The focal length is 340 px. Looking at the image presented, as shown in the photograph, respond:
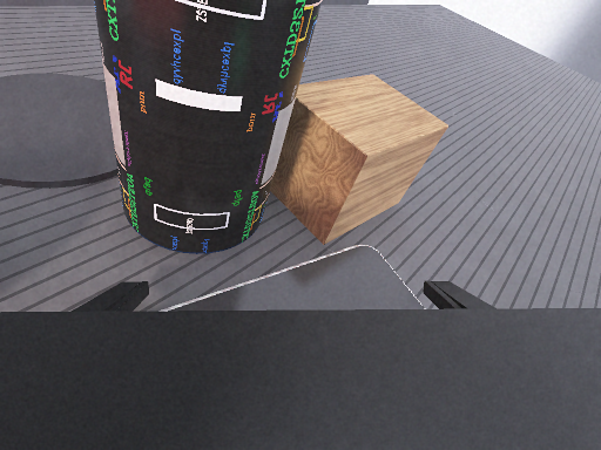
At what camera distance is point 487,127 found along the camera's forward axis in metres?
0.351

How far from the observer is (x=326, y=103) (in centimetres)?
15.9

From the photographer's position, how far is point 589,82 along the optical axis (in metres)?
0.638

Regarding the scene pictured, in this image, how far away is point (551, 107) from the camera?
0.461 metres

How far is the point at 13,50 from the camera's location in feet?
0.724

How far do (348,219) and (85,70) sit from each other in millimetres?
201

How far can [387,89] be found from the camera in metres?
0.191

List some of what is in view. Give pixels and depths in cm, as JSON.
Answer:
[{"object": "block", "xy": [351, 152], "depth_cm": 14.3}, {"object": "coaster", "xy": [54, 131], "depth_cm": 17.6}, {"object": "can", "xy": [201, 110], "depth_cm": 10.0}]

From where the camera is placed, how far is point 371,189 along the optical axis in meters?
0.168

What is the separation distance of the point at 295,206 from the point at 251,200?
4.6 centimetres

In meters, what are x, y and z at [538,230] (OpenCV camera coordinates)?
(0.168, 0.004, 0.243)

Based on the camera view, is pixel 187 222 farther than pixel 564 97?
No

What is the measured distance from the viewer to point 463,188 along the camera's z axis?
0.255 meters

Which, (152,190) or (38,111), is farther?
(38,111)

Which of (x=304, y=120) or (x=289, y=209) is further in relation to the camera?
(x=289, y=209)

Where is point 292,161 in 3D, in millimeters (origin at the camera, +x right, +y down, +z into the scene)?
(-4, -32, 172)

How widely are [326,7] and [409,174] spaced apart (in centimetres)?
42.1

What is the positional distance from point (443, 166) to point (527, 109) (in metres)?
0.252
